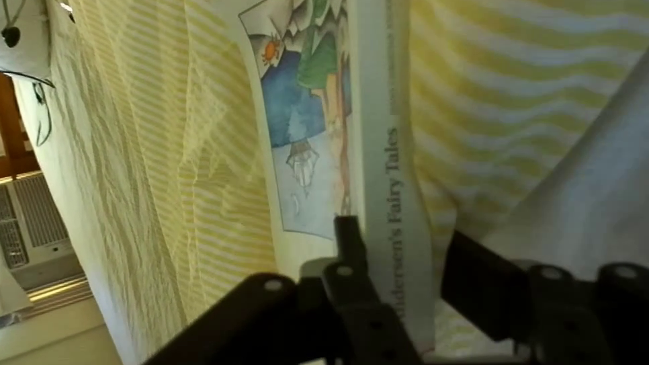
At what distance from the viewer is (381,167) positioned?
13.4 centimetres

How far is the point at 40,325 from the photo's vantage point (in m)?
1.47

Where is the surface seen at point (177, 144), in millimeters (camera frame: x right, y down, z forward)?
(-131, -33, 433)

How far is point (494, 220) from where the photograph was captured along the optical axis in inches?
5.94

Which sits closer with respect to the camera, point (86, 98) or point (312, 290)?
point (312, 290)

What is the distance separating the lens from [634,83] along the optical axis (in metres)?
0.13

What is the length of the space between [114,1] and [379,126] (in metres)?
0.43

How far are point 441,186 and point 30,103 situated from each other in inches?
64.52

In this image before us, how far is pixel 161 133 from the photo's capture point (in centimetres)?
44.6

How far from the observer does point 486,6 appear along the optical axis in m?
0.12

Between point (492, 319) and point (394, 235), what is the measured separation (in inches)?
1.37

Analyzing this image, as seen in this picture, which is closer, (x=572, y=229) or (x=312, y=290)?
(x=312, y=290)

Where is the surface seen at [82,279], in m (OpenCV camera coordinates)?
(-0.795, 0.321, 1.596)

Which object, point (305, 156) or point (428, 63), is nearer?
point (428, 63)

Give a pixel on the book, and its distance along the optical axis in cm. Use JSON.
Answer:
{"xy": [312, 137], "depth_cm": 17.7}

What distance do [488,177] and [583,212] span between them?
1.29 inches

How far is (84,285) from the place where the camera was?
158.8 centimetres

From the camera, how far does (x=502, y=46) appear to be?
0.398 ft
